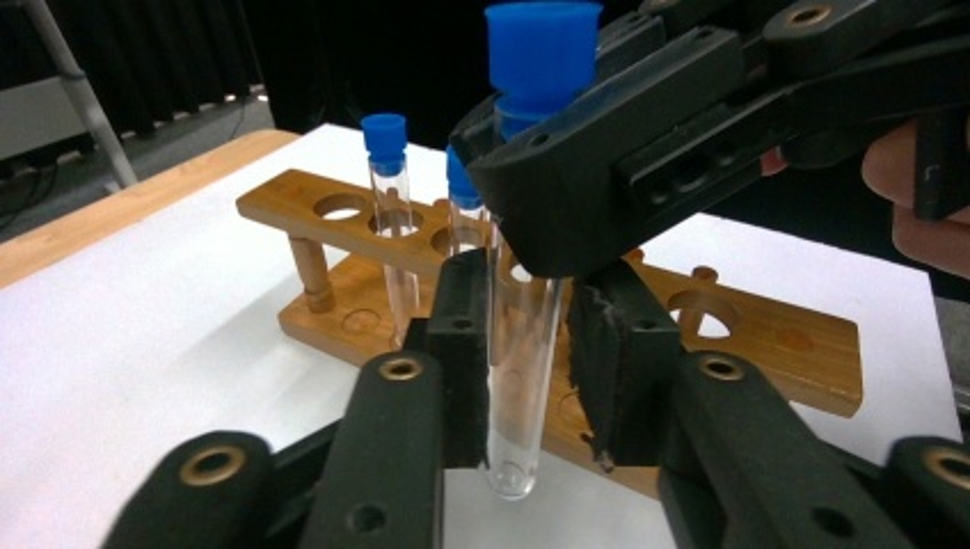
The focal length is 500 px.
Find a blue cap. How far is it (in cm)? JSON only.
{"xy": [543, 51], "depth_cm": 5.8}
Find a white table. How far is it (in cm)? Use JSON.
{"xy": [140, 332], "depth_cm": 27.4}
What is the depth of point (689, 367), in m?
0.070
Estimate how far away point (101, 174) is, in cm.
173.0
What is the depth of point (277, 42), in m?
1.256
